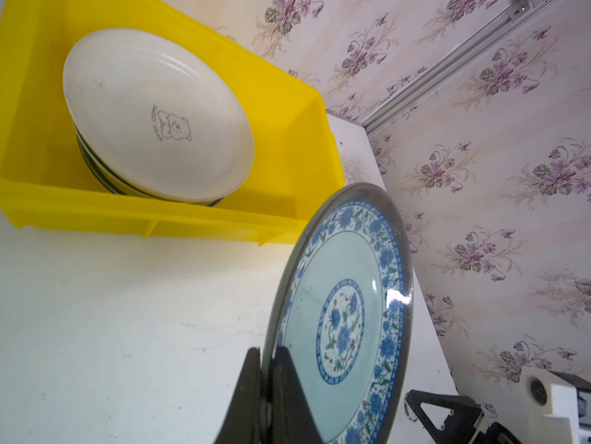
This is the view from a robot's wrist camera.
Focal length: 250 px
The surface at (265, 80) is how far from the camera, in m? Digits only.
0.372
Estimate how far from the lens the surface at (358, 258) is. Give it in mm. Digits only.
157
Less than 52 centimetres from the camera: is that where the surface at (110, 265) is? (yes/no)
Yes.
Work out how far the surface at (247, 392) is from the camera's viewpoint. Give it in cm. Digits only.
6.9
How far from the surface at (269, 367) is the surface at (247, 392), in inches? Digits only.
0.5
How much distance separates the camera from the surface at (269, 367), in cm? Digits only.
8.0
